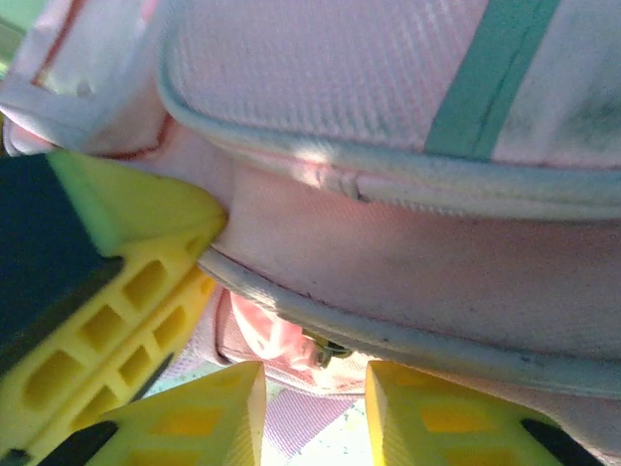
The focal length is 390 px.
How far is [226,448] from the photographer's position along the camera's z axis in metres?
0.06

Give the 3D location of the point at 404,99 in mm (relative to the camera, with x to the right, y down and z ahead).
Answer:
(17, -24, 70)

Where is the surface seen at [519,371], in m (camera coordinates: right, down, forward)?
(0.037, 0.025, 0.069)

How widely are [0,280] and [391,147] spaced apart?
6.8 centimetres

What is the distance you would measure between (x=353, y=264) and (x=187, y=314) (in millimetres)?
46

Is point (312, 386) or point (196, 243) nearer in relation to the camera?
point (196, 243)

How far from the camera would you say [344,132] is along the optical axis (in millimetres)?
74

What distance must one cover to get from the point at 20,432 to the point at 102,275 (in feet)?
0.10

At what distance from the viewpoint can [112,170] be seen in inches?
3.38

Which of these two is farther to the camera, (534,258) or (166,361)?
(166,361)

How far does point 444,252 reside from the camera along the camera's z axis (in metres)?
0.07

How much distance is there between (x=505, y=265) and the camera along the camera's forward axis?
0.07 m

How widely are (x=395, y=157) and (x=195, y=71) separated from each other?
0.06m

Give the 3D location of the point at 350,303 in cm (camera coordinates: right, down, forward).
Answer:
(0.8, 1.5, 8.3)

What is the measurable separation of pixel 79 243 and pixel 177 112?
43 millimetres

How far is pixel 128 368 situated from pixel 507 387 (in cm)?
8.0

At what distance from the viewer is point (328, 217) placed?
8.5 centimetres

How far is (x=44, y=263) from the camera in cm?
6.3

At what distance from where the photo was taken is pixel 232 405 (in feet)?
0.23

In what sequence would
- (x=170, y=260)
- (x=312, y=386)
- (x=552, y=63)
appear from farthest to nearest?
1. (x=312, y=386)
2. (x=170, y=260)
3. (x=552, y=63)

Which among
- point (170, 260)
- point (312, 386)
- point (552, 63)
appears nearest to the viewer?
point (552, 63)

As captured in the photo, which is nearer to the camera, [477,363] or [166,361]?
[477,363]

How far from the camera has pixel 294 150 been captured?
0.258 feet
